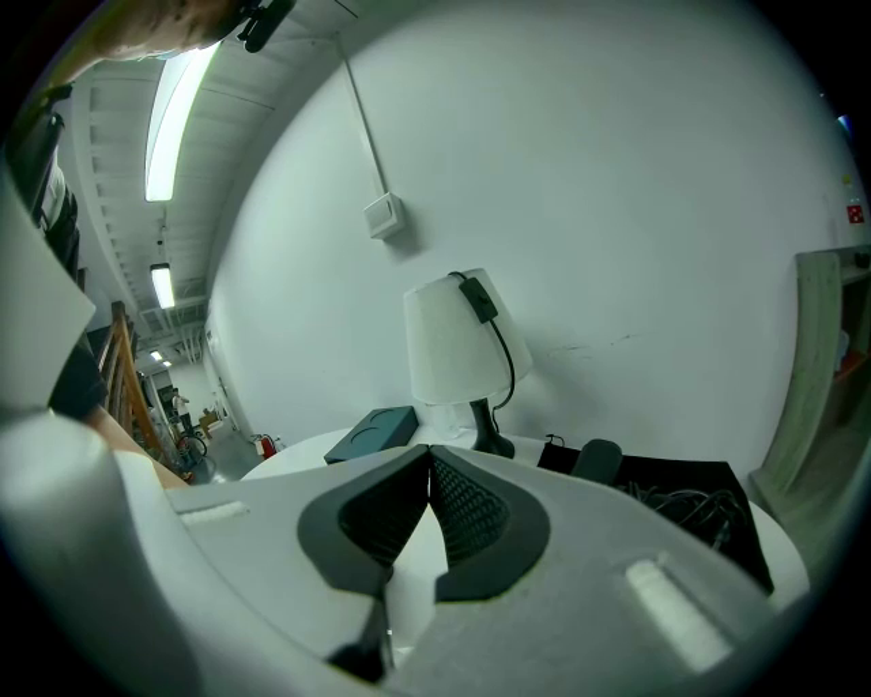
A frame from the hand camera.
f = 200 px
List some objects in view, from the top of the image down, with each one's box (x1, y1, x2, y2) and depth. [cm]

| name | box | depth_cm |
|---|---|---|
| white wall switch box | [365, 192, 406, 240] | 44.1 |
| white table lamp | [404, 270, 532, 457] | 27.0 |
| dark teal box | [324, 406, 419, 464] | 51.4 |
| red fire extinguisher | [254, 434, 276, 460] | 156.2 |

